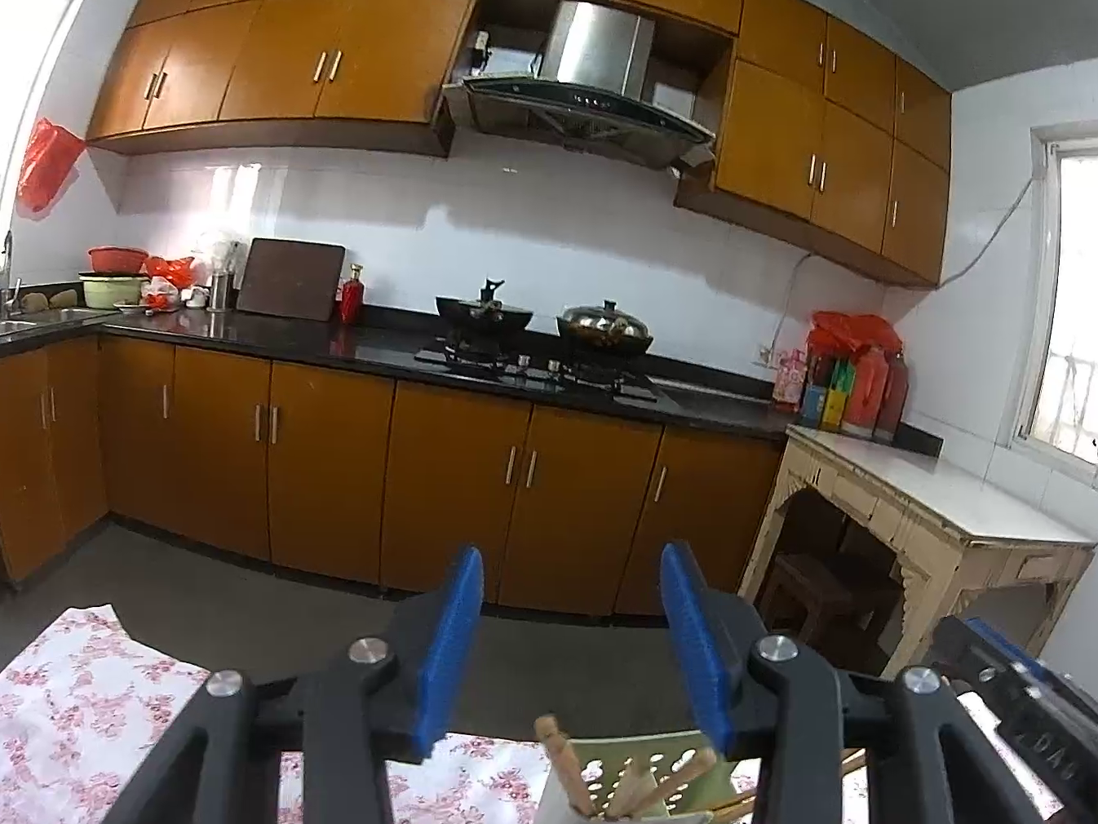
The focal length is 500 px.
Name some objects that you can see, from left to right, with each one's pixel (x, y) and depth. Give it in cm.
- red plastic bag: [179, 272]; 147.9 cm
- brown cutting board: [288, 278]; 161.0 cm
- red bottle: [352, 290]; 165.3 cm
- black gas stove: [475, 359]; 149.1 cm
- stainless steel range hood: [585, 94]; 123.5 cm
- wooden stool: [839, 586]; 120.4 cm
- red plastic bag: [855, 334]; 180.9 cm
- red bottle: [861, 416]; 172.5 cm
- red bottle: [896, 389]; 173.9 cm
- white wooden table: [954, 536]; 73.4 cm

